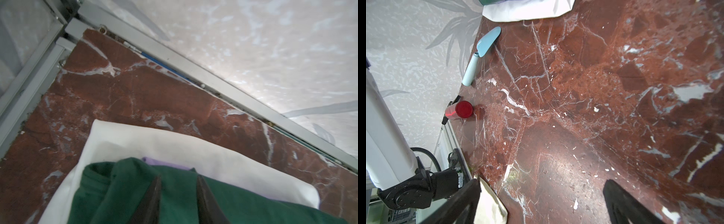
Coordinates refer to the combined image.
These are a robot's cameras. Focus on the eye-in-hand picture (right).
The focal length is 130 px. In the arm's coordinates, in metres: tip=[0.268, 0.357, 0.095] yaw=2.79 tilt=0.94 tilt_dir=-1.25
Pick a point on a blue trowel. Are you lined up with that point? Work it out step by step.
Blue trowel: pixel (482, 54)
Where the gripper would land if it went straight down: (582, 166)
Offset right in the picture ≈ -0.244 m
Offset up in the picture ≈ 0.245 m
Picture right, in the arm's axes = (cos(yaw), sin(yaw)) = (cos(2.79), sin(2.79)) = (-0.939, 0.344)
Picture up, in the arm's axes = (-sin(yaw), cos(yaw)) = (-0.344, -0.939)
Move = offset right * picture right + offset up * picture up = -0.244 * (-0.939, 0.344) + 0.245 * (-0.344, -0.939) = (0.145, -0.314) m
Goal = tip + move = (0.268, 0.357) + (0.145, -0.314) = (0.413, 0.043) m
Distance to move = sqrt(0.145^2 + (-0.314)^2) = 0.346 m
Lined up (within 0.02 m)? 0.346 >= 0.02, so no
